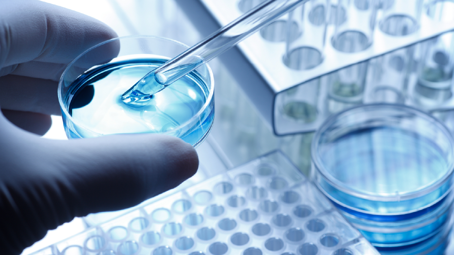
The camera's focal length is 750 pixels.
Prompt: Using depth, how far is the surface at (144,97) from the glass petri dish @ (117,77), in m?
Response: 0.021 meters

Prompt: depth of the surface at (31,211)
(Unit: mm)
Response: 259 millimeters

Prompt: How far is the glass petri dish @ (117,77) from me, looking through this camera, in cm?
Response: 29.8 centimeters

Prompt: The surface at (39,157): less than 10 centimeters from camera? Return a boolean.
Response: False

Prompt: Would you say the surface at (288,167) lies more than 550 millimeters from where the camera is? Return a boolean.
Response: False

